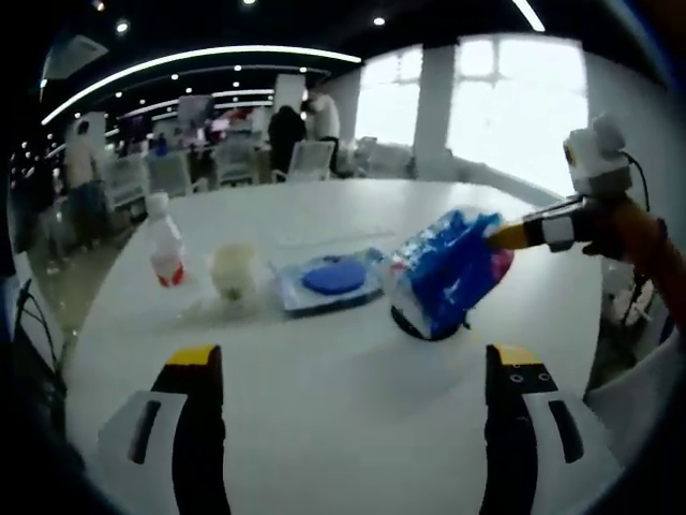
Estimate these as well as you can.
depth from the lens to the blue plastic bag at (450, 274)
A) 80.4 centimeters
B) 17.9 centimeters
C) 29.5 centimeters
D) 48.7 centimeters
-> B
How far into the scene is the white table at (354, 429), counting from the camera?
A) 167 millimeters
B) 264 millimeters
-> A
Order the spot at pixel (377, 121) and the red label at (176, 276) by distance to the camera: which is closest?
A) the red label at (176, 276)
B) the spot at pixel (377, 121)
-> A
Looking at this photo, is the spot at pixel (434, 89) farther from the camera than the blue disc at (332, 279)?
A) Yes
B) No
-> A
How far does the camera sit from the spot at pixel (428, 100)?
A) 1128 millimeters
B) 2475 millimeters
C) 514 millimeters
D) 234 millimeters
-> B
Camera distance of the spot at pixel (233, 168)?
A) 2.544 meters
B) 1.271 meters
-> A
